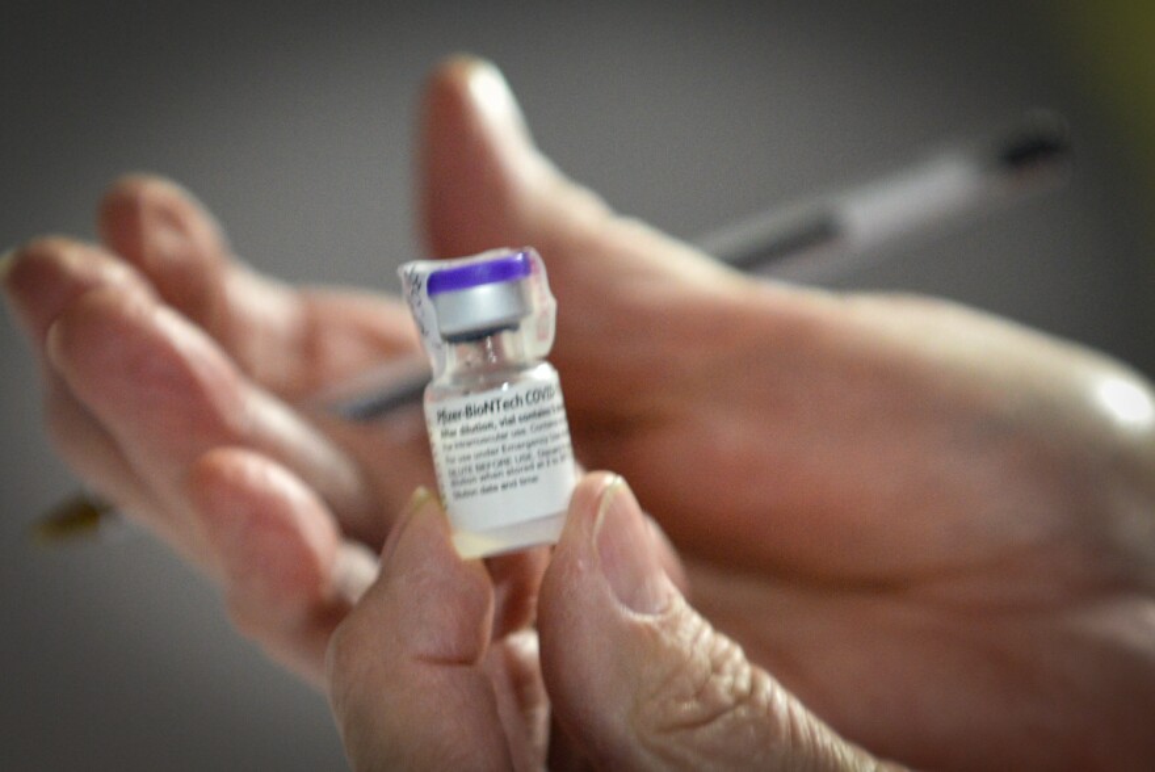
Q1. Can you estimate how wide the vaccine vial at (x=492, y=401) actually is?
A1. Approx. 1.6 cm.

Q2. If you measured the purple vial cap at (x=481, y=273) with a tape, what would you get along its longest side?
A2. Approx. 1.3 cm.

Q3. Actual length of the vaccine vial at (x=492, y=401), please.
A3. Approx. 3.6 cm.

Q4. How far into the scene is the vial label at (x=503, y=454), counting from the camera?
A4. Approx. 21.0 cm.

